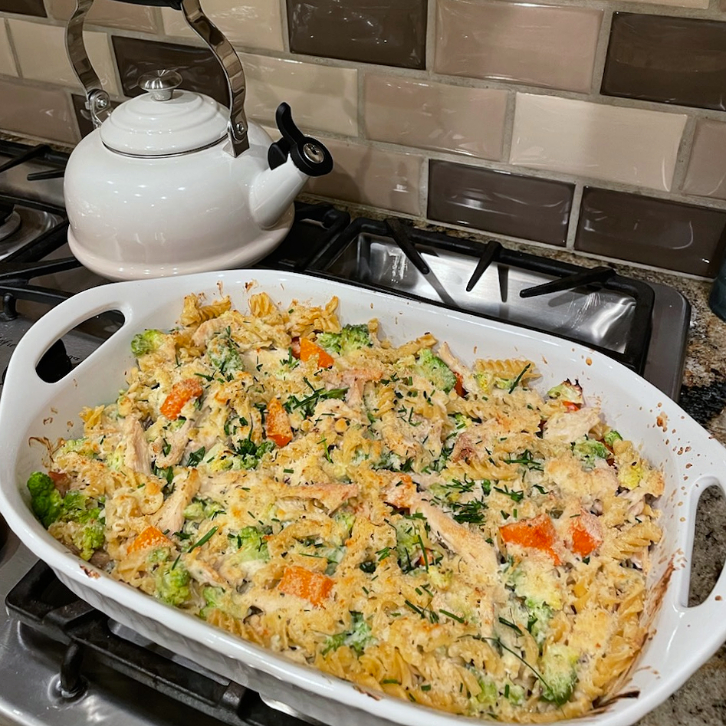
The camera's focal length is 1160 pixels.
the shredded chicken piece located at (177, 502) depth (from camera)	618 mm.
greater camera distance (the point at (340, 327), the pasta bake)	The point at (340, 327).
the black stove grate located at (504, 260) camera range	798 mm.
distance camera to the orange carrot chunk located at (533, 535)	595 mm.
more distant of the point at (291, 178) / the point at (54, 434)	The point at (291, 178).
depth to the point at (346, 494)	618 mm.
